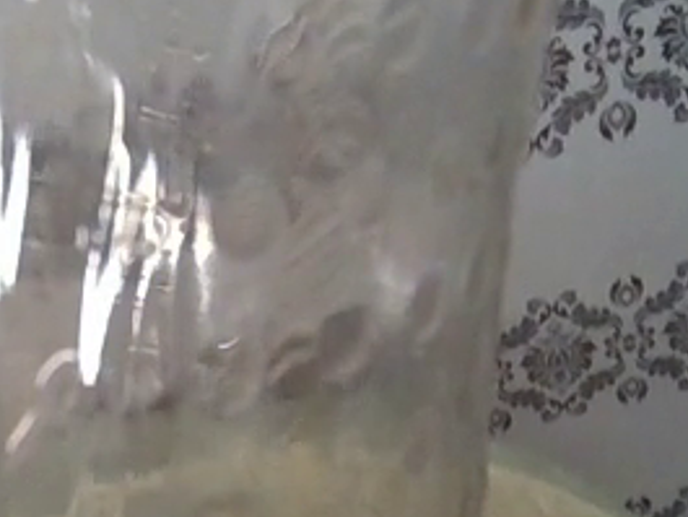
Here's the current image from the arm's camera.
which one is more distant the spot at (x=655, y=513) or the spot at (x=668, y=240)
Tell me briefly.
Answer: The spot at (x=655, y=513) is further away.
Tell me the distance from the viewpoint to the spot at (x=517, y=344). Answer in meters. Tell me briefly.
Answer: 0.457 metres or so.
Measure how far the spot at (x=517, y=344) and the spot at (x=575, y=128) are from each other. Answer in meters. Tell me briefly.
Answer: I get 0.098 metres.
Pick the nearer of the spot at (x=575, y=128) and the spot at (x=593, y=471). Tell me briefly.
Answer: The nearer one is the spot at (x=575, y=128).
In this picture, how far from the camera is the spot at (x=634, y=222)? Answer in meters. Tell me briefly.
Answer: Depth: 0.432 metres.
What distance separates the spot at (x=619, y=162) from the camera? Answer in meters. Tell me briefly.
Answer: Depth: 0.417 metres.
